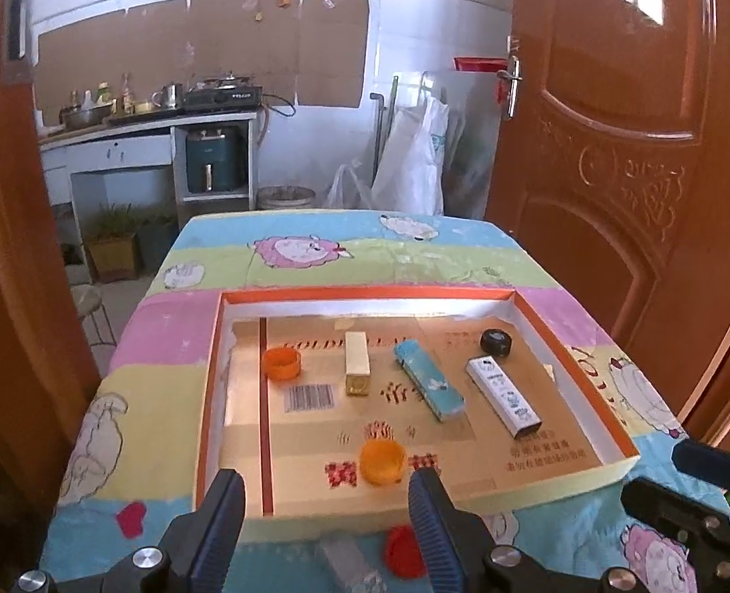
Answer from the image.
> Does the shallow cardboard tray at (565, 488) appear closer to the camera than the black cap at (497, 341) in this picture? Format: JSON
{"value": true}
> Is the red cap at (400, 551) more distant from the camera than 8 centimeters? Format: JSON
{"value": true}
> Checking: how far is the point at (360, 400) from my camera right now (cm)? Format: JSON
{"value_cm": 29.3}
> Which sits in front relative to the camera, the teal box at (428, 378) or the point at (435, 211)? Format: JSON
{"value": "teal box at (428, 378)"}
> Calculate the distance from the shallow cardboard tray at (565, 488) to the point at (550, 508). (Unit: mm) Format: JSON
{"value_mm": 18}
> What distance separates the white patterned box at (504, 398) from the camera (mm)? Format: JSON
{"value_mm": 295}
